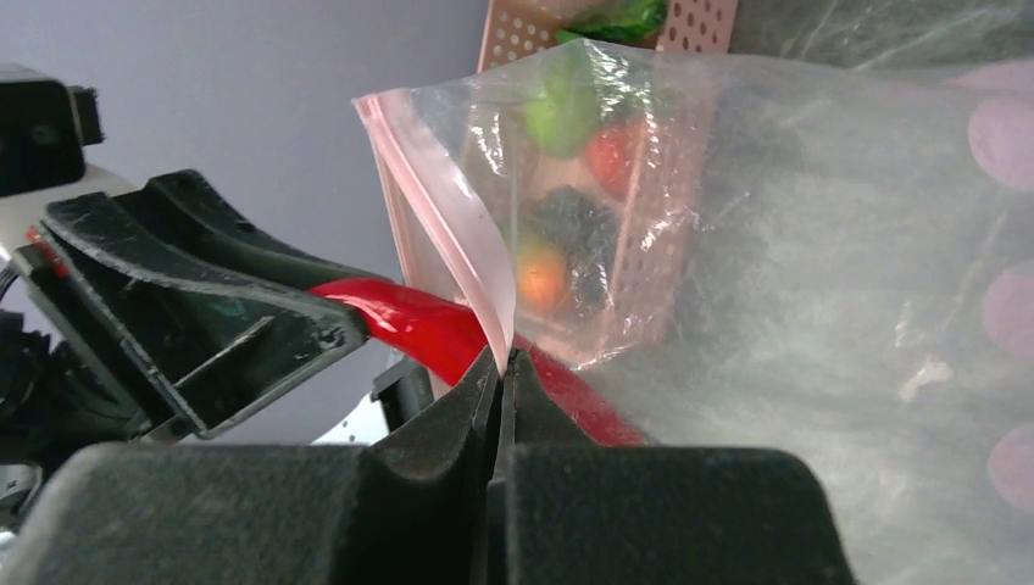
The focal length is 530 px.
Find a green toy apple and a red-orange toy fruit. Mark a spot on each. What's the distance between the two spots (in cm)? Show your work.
Green toy apple: at (555, 116), depth ≈ 34.9 cm
Red-orange toy fruit: at (610, 152), depth ≈ 37.6 cm
Offset across the image ≈ 4.4 cm
Depth offset = 37.6 - 34.9 = 2.7 cm
Straight-line distance = sqrt(offset across the image^2 + depth offset^2) = sqrt(4.4^2 + 2.7^2) = 5.2 cm
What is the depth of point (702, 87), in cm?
37.0
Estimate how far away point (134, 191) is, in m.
0.210
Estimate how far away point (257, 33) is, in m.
0.529
